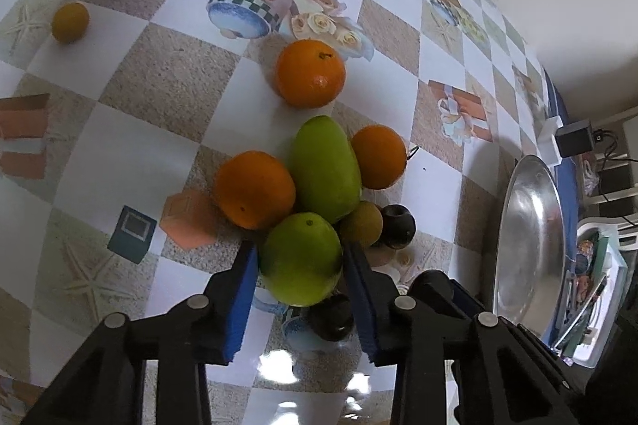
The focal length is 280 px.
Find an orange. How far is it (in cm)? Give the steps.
Position in the image: (255, 189)
Endpoints: (220, 211), (287, 170)
Span in the image = √((287 − 220)² + (211 − 170)²) = 79 px
Real span ≈ 3.6 cm
Depth = focal length × real span / span in the image = 280 × 3.6 / 79 = 12.8 cm
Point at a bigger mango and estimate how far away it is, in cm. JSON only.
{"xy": [325, 170], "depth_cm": 13.1}
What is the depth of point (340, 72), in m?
0.148
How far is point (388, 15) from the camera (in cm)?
21.9
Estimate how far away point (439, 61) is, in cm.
23.3
